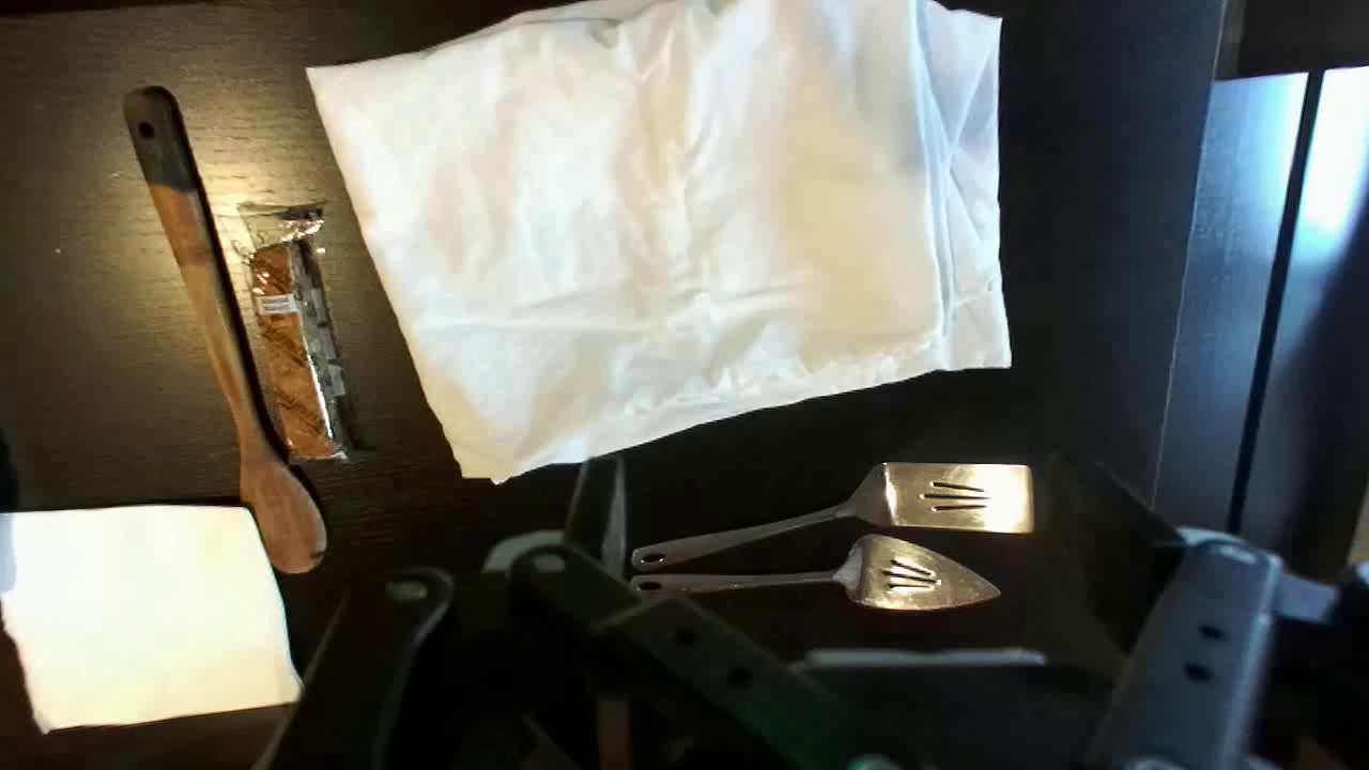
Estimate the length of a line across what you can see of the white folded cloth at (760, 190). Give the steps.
Real size ≈ 38.0 cm
Endpoints: (380, 277), (997, 136)
Apparent size = sqrt((997 - 380)^2 + (277 - 136)^2) = 633 px
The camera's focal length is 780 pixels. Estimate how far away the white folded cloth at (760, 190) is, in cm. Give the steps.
Depth = focal length * real size / apparent size = 780 * 38.0 / 633 = 46.8 cm
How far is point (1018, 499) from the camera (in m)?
0.581
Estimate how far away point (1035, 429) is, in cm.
56.4
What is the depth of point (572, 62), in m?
0.431
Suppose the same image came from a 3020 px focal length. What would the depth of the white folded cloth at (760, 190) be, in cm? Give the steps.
Depth = focal length * real size / apparent size = 3020 * 38.0 / 633 = 181.3 cm
